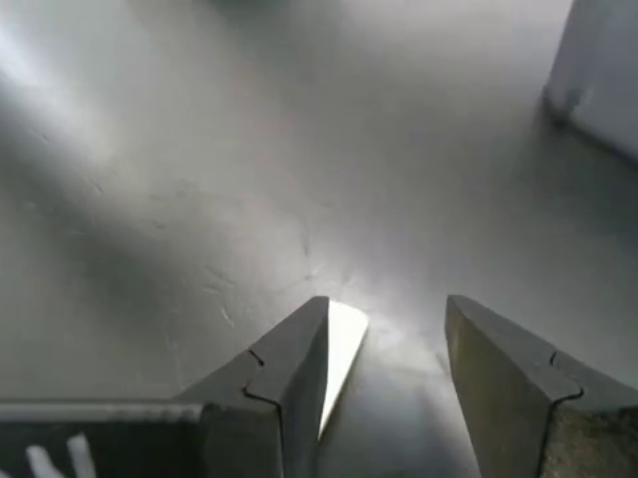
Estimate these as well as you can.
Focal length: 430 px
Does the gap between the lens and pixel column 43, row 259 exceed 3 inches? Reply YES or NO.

YES

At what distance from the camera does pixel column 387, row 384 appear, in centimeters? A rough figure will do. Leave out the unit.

17

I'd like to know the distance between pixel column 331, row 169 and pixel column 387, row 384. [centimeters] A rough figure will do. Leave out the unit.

11

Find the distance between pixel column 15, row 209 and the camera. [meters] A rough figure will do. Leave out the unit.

0.23

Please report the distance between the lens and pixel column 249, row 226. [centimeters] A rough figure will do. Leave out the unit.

21

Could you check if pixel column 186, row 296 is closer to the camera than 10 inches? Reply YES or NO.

YES

